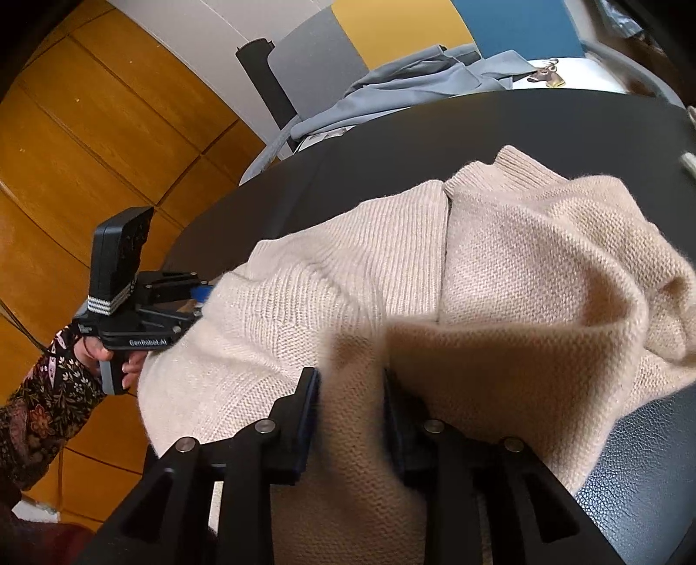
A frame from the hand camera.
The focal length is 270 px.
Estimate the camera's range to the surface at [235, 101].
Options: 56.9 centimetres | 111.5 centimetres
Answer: 111.5 centimetres
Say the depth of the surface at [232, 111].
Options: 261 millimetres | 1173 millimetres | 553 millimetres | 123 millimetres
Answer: 1173 millimetres
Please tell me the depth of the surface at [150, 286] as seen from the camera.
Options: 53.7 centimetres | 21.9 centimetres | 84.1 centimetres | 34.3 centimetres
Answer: 21.9 centimetres
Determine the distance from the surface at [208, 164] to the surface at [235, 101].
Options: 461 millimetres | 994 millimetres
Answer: 461 millimetres
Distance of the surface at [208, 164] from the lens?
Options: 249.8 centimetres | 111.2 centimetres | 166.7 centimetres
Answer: 111.2 centimetres
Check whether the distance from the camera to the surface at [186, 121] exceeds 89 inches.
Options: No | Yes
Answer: No
